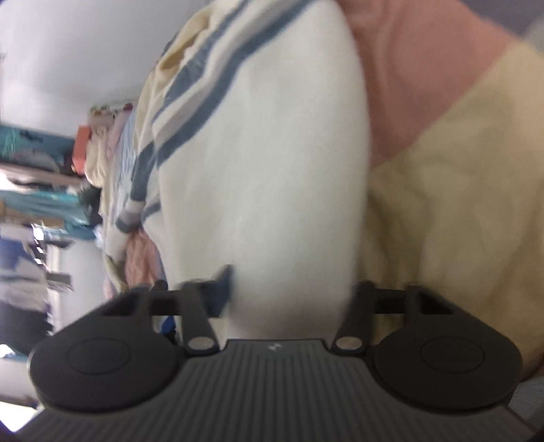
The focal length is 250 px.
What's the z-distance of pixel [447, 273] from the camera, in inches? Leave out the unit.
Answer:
4.1
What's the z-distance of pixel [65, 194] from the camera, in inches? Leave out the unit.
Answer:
57.0
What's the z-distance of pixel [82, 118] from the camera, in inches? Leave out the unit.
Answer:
65.0
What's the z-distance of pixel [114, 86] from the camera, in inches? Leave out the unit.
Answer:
59.2
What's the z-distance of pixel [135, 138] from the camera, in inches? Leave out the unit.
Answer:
26.7
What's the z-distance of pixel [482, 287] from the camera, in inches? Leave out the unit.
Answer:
3.5
